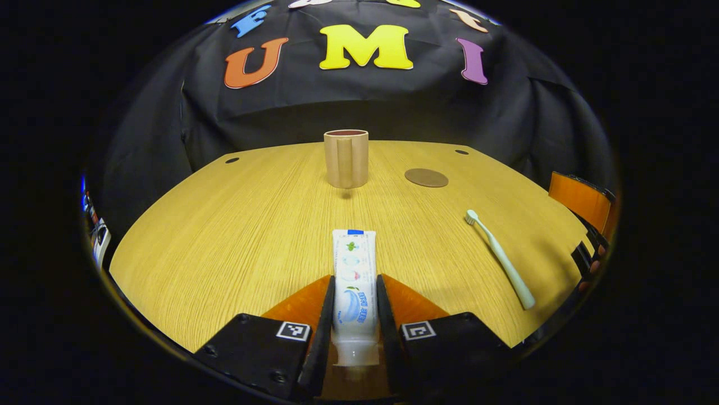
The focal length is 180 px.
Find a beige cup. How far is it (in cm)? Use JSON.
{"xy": [345, 158], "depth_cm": 25.6}
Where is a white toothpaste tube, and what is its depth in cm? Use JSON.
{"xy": [353, 281], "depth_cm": 12.6}
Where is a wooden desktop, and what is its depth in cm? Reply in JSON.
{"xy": [235, 224], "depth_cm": 21.1}
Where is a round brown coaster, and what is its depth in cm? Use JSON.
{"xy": [426, 178], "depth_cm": 33.1}
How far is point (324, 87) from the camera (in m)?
0.519
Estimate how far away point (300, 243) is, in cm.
19.1
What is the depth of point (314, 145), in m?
0.579
